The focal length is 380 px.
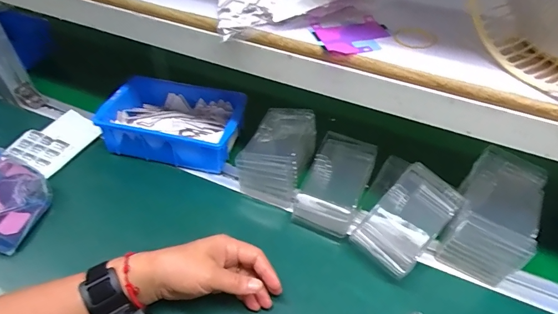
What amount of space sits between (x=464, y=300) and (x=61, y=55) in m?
0.804

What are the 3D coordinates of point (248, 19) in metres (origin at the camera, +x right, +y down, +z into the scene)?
(-0.031, -0.143, 0.390)

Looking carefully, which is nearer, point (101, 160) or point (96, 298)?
point (96, 298)

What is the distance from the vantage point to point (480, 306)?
434 millimetres

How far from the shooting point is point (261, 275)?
40.3 centimetres

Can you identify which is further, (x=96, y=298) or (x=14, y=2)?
(x=14, y=2)

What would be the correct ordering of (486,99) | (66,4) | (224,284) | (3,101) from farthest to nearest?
(3,101)
(66,4)
(224,284)
(486,99)

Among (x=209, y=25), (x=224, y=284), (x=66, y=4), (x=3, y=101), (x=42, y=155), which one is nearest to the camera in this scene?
(x=224, y=284)

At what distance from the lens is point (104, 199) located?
53.7cm

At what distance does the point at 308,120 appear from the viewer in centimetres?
52.6

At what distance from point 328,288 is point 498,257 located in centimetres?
19.3

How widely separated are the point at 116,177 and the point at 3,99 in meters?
0.282

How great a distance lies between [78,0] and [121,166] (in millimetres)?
225

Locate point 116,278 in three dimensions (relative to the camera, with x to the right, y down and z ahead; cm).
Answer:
(-16.2, 12.1, 37.3)

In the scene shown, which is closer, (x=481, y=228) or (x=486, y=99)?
(x=486, y=99)

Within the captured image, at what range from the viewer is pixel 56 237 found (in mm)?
496

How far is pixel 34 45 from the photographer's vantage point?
0.745 meters

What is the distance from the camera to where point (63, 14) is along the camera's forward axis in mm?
490

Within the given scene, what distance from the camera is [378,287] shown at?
439 millimetres

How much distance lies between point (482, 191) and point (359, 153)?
0.156 metres

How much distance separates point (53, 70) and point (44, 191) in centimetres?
36.8

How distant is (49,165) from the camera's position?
545 millimetres

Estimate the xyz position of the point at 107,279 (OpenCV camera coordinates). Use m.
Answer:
(-0.166, 0.119, 0.364)
